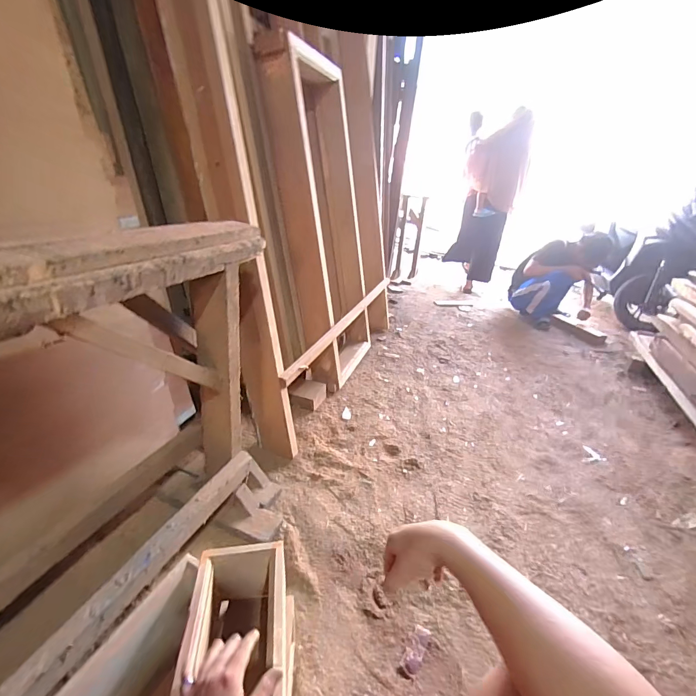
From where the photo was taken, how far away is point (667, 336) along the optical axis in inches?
73.47

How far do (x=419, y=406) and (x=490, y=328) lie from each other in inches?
48.36

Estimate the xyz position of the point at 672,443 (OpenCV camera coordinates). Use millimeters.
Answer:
(1320, 387, 1497)

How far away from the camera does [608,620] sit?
0.89 meters

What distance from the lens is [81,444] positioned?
0.92 meters

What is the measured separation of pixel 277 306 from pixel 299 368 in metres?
0.31

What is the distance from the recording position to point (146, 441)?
3.633 feet

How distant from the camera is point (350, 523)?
3.482ft

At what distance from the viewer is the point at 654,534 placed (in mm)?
1124

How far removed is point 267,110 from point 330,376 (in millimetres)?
1010

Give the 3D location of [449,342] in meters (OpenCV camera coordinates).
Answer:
(0.636, -0.032, 2.303)

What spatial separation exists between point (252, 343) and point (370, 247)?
1.17 m

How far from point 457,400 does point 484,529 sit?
706 mm

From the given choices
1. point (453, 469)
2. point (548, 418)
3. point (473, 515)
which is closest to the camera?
point (473, 515)

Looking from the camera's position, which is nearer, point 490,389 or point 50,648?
point 50,648

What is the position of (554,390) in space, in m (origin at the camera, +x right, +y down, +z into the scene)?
(1.076, 0.222, 1.918)

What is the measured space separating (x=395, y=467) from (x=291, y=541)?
1.507ft

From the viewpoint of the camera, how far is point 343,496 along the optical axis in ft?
3.80

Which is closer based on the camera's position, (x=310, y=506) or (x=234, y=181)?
(x=234, y=181)

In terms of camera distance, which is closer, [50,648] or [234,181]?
[50,648]

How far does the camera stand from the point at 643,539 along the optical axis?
110.5 centimetres

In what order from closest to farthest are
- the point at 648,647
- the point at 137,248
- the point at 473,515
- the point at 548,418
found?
the point at 137,248, the point at 648,647, the point at 473,515, the point at 548,418

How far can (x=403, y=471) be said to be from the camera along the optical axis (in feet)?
4.23
